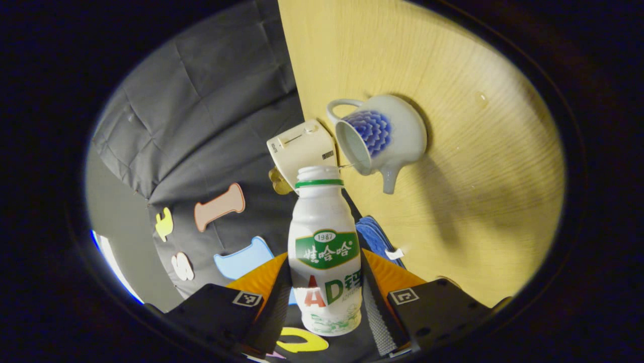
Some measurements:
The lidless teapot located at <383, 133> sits 102 millimetres from the camera.
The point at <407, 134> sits 101 millimetres from the camera.
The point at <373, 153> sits 106 millimetres from the camera.
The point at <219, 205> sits 604 millimetres from the camera.
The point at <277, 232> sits 553 millimetres from the camera.
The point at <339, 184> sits 112 millimetres from the camera.
